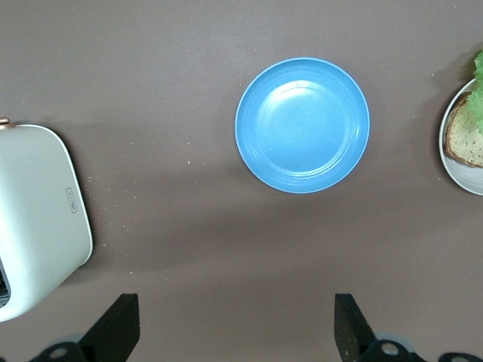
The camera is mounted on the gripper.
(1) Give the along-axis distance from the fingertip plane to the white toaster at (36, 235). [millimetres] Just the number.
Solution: 229
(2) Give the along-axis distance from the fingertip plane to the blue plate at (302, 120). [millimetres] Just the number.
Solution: 348
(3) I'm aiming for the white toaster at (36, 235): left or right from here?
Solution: left
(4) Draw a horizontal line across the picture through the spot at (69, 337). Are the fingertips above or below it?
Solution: above
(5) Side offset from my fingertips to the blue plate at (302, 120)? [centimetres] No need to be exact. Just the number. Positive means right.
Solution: 8
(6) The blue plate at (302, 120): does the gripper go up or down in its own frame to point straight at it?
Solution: up
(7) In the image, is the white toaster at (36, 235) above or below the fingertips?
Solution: above
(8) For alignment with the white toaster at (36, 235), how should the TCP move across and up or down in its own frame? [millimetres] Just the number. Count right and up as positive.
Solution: -258, -31
